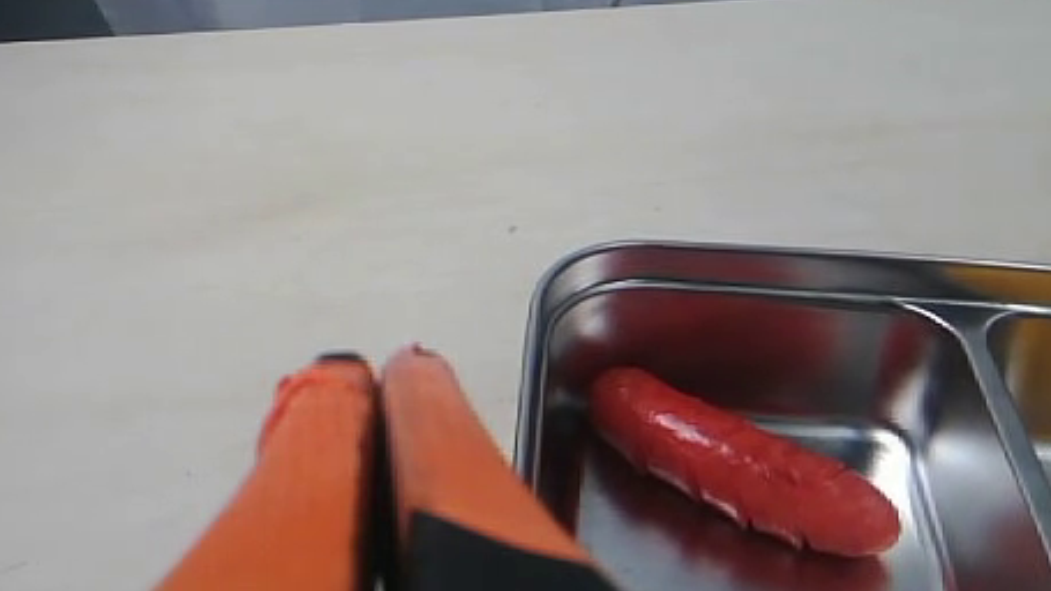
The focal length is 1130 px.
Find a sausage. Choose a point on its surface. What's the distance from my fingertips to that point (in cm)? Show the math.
Where the fingertips would meet: at (379, 440), depth ≈ 12.0 cm
Sausage: at (786, 490), depth ≈ 33.5 cm
Ahead = object depth − fingertip depth = 33.5 − 12.0 = 21.5 cm
Right of the fingertips ≈ 12.2 cm
Down from the fingertips ≈ 7.1 cm
Distance = √(ahead² + right² + down²) = √(21.5² + 12.2² + 7.1²) = 25.7 cm
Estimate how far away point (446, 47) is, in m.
0.664
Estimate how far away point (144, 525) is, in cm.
36.7
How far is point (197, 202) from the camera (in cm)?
53.1
